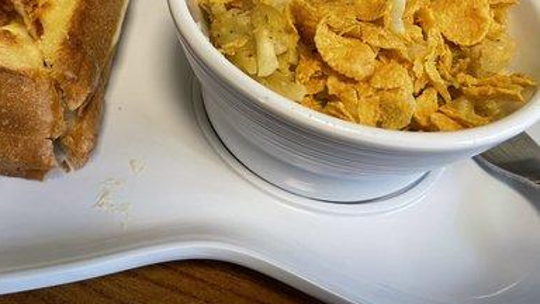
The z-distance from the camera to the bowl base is 29 cm.
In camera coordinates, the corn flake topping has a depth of 27 cm.
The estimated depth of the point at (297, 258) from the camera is 27 cm.
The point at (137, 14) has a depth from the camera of 35 cm.
